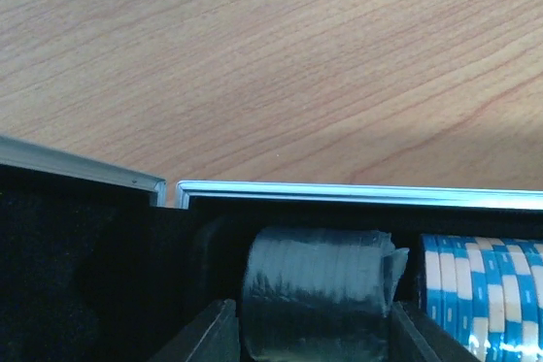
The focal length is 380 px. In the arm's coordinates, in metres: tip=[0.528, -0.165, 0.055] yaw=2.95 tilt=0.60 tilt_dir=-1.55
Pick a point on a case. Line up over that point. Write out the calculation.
Case: pixel (121, 284)
Where the gripper would land: (313, 325)
Gap right in the image ≈ -0.051 m
Gap up in the image ≈ 0.010 m
Image right, in the arm's axes = (cos(yaw), sin(yaw)) = (cos(2.95), sin(2.95)) = (-0.982, 0.190)
Image up, in the arm's axes = (-sin(yaw), cos(yaw)) = (-0.190, -0.982)
Move = gap right × image right + gap up × image up = -0.051 × (-0.982, 0.190) + 0.010 × (-0.190, -0.982) = (0.048, -0.020) m
New position = tip + move = (0.528, -0.165) + (0.048, -0.020) = (0.576, -0.185) m
Distance to move = √(0.048² + (-0.020)²) = 0.052 m
Lined up before moving (within 0.02 m)? 0.052 ≥ 0.02, so no
